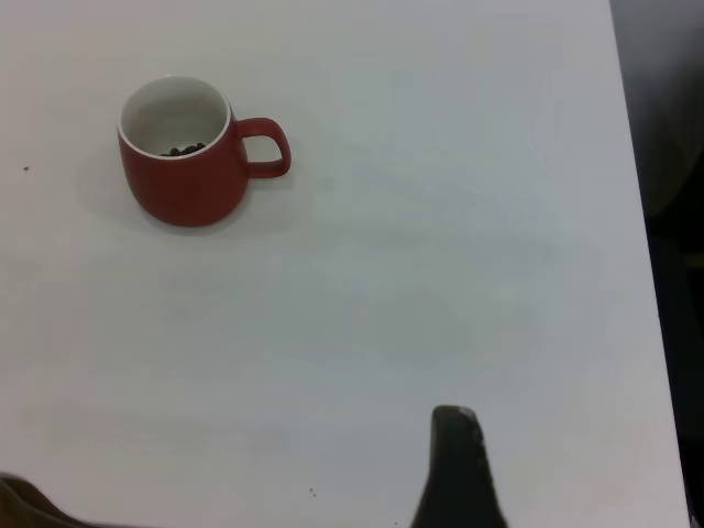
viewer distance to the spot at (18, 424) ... 456mm.
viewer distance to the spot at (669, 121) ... 780mm.
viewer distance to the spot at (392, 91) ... 606mm.
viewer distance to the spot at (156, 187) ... 486mm.
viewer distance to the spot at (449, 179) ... 563mm.
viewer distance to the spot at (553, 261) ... 531mm.
